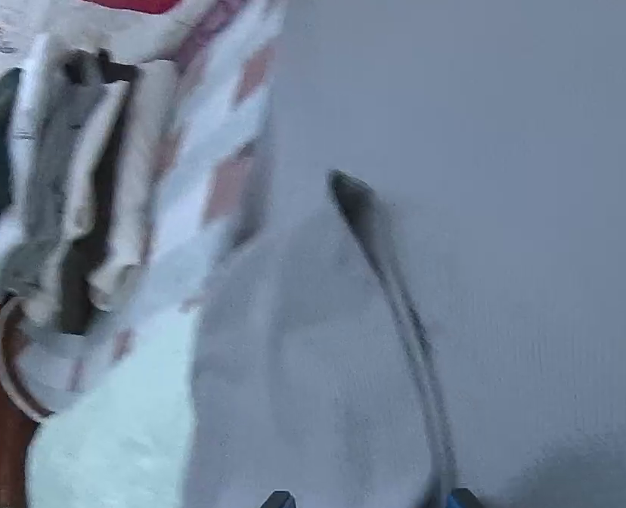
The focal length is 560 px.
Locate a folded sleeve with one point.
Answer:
(316, 382)

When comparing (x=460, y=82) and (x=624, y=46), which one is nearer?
(x=624, y=46)

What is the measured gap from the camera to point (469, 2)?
25.4 centimetres

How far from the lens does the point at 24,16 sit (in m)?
0.73

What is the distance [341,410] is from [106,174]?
1.916 feet

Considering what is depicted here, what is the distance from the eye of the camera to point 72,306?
2.149ft

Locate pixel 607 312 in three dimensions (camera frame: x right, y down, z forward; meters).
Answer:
(0.082, 0.014, 0.142)

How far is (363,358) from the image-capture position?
0.20m

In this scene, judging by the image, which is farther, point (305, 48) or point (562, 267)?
point (305, 48)

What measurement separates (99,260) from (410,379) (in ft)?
1.70

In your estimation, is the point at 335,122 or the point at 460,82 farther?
the point at 335,122

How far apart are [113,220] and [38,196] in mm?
99

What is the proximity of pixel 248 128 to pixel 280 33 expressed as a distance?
96 mm

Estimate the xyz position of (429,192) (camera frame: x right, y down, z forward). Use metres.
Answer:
(0.048, -0.027, 0.233)

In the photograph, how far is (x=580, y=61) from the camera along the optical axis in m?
0.18

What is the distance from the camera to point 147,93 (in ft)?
2.51

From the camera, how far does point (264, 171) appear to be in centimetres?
39.1

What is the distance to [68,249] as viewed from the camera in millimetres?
601
